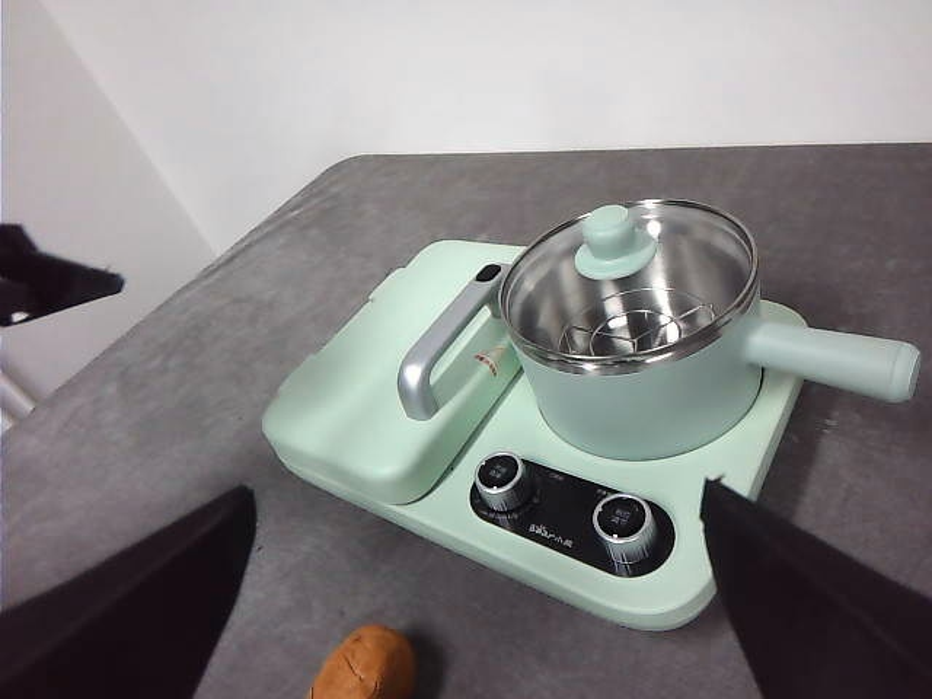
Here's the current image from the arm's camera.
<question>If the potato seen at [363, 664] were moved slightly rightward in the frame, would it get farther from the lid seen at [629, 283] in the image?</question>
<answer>No</answer>
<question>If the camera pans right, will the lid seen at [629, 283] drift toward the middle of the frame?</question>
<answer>Yes</answer>
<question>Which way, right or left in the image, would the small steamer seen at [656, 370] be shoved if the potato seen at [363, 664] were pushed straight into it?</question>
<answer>Right</answer>
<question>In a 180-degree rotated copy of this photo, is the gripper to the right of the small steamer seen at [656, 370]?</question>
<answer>Yes</answer>
